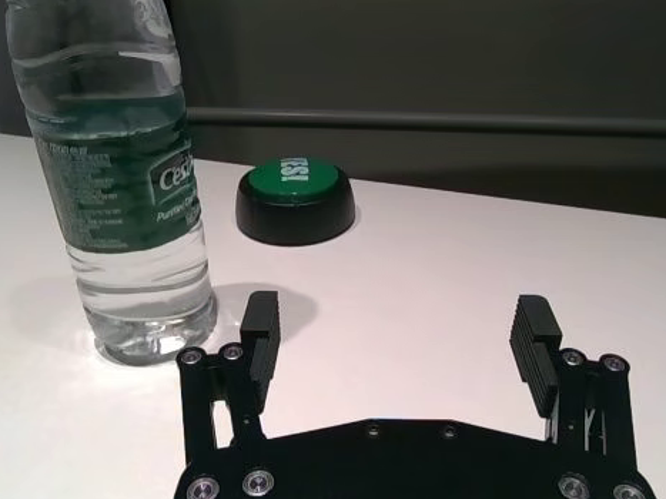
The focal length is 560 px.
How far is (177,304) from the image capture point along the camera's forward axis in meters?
0.28

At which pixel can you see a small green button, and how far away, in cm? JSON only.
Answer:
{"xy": [297, 197], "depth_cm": 37.1}

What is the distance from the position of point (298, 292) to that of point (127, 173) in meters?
0.14

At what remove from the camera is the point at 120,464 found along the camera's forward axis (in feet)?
0.79

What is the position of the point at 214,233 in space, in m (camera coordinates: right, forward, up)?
(-0.083, 0.402, 0.012)

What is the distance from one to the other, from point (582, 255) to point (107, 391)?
11.70 inches

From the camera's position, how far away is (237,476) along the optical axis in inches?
4.11

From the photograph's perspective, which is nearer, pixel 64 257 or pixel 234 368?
pixel 234 368

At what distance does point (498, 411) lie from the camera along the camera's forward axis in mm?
259

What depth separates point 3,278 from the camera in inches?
14.14

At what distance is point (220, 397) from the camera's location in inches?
5.66

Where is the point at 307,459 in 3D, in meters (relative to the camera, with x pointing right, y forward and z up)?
(-0.005, 0.106, -0.040)

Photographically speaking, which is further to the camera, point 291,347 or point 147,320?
point 291,347

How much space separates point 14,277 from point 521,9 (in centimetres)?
74.5

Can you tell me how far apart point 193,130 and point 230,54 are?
164 millimetres

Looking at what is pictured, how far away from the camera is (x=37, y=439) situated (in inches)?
9.91

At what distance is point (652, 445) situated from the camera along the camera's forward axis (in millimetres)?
240
